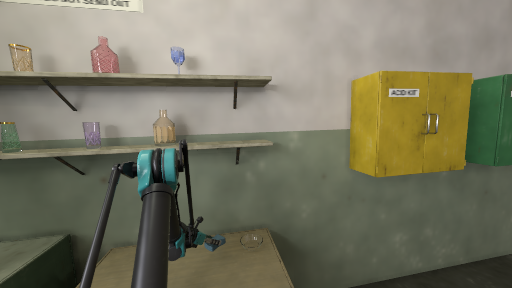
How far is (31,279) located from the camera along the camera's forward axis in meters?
0.860

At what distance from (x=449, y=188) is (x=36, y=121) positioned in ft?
9.843

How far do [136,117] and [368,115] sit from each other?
4.757 ft

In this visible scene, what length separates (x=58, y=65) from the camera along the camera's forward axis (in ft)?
3.295

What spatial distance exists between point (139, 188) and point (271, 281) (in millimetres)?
761

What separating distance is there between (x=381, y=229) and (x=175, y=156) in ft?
5.688

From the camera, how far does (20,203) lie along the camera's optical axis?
1.034 metres

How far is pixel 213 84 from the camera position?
109.3cm

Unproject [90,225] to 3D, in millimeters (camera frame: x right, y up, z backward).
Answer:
(-1002, -494, -1110)

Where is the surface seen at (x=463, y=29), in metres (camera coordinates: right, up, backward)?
(1.657, 0.914, -1.463)

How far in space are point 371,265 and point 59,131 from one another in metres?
2.388

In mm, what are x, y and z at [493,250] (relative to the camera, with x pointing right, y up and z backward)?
(2301, -1032, -1775)

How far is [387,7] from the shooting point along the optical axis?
4.348ft

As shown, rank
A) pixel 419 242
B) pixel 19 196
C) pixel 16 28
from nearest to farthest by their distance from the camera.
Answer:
1. pixel 16 28
2. pixel 19 196
3. pixel 419 242

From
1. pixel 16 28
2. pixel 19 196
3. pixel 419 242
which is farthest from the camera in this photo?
pixel 419 242

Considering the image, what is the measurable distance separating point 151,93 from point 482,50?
2.582 metres

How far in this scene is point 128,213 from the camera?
114.2 centimetres

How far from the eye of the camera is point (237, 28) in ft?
3.785

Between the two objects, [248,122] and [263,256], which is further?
[248,122]

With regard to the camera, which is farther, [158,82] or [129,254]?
[129,254]

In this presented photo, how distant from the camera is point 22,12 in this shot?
3.131 feet

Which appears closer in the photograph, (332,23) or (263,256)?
(263,256)

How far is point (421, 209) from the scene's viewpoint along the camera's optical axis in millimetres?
1563
